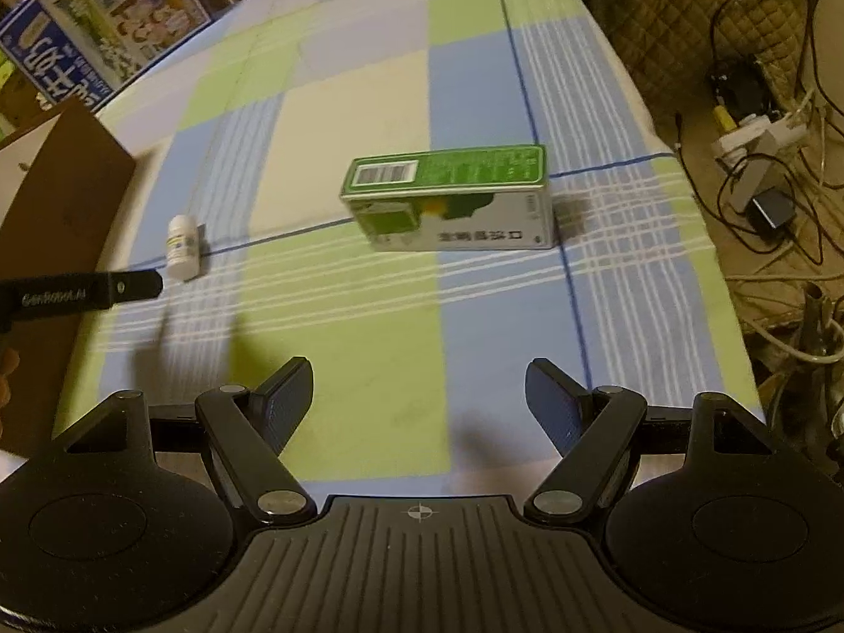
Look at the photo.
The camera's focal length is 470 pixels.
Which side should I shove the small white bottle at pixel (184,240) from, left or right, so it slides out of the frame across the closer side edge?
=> right
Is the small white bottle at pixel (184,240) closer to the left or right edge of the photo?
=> left
